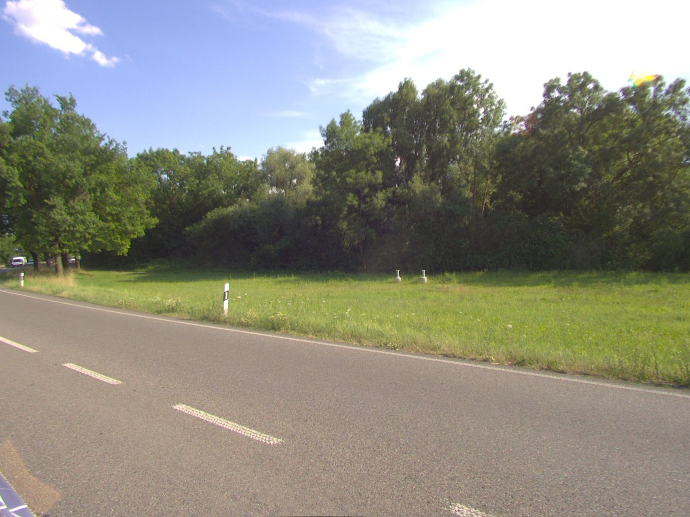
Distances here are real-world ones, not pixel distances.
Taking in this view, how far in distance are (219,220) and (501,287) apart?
122 feet

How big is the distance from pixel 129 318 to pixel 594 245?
1298 inches

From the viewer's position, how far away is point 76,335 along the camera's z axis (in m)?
8.97

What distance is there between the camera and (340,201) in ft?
132

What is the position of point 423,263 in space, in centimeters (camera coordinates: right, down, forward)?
(703, 38, 3932)

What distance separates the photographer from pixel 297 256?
46984 mm

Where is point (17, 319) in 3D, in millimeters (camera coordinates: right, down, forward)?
(-9371, 1688, 11844)

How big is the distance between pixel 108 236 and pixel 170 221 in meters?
28.9

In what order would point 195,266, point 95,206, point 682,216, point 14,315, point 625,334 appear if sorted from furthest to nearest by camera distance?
point 195,266 > point 95,206 > point 682,216 > point 14,315 > point 625,334

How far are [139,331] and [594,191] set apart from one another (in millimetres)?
35111

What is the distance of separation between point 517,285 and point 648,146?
14896mm

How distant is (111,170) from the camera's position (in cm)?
3890

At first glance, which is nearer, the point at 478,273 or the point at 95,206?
the point at 478,273

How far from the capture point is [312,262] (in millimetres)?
45746

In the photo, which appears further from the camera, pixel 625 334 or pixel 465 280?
pixel 465 280

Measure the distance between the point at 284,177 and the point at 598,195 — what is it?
41.6 metres

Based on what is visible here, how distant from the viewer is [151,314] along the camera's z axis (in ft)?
44.1

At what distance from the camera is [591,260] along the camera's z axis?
1318 inches

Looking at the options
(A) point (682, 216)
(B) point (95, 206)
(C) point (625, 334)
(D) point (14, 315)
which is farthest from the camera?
(B) point (95, 206)

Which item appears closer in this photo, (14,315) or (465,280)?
(14,315)

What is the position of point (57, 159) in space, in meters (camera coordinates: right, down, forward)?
(-25.39, -8.46, 36.70)

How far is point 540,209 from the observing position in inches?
1523

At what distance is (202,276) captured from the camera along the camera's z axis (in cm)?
4720
